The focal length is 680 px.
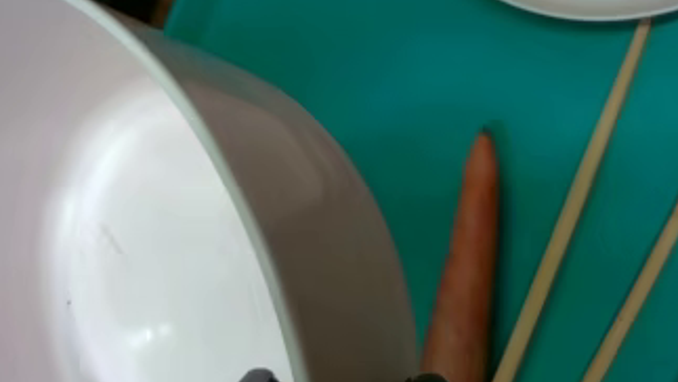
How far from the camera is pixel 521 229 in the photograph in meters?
0.294

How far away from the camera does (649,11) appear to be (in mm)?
254

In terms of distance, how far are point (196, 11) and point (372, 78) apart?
105 mm

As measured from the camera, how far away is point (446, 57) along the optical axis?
307mm

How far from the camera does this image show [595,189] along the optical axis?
282 mm

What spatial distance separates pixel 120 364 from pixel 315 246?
7.4 cm

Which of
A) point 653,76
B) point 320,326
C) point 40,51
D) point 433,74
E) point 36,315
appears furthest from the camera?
point 433,74

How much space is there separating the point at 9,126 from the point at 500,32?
222 millimetres

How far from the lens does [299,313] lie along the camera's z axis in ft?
0.249

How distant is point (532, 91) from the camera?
292 millimetres

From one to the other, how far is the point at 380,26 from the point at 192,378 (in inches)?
8.92

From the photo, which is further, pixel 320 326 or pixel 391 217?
pixel 391 217

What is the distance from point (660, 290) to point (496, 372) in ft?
0.241

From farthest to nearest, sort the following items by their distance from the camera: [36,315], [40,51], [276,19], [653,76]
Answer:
[276,19] > [653,76] > [36,315] > [40,51]

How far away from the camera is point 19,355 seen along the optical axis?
0.146m

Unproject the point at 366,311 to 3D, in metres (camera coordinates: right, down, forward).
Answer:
(0.004, 0.016, 0.091)

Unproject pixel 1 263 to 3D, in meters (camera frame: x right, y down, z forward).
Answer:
(-0.071, 0.015, 0.144)

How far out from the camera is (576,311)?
286 mm

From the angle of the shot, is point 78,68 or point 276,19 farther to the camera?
point 276,19

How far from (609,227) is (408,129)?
0.318ft

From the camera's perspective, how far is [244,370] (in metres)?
0.126

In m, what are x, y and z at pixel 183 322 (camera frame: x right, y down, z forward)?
(-0.029, 0.025, 0.129)

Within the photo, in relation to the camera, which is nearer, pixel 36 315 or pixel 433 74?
pixel 36 315
